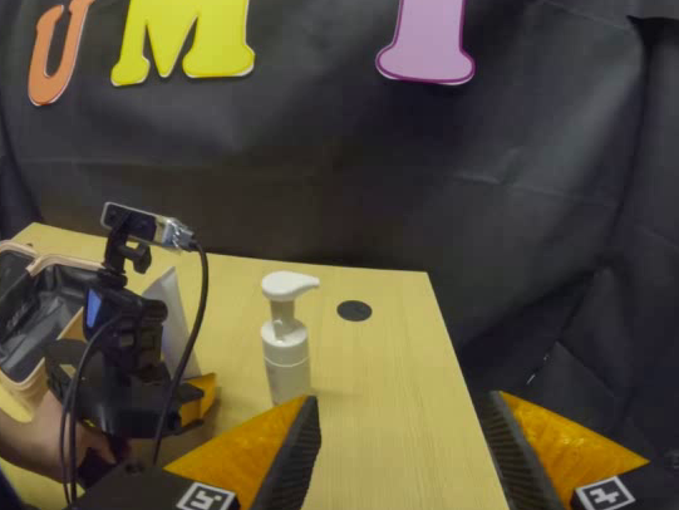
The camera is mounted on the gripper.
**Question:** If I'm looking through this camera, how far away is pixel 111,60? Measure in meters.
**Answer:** 0.598

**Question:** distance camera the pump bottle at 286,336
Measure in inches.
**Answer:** 13.6

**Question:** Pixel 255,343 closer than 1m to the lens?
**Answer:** Yes

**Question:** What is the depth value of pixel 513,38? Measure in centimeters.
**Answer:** 54.1

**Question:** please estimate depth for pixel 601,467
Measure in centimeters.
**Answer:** 7.4

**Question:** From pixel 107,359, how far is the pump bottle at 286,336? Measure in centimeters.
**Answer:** 16.0

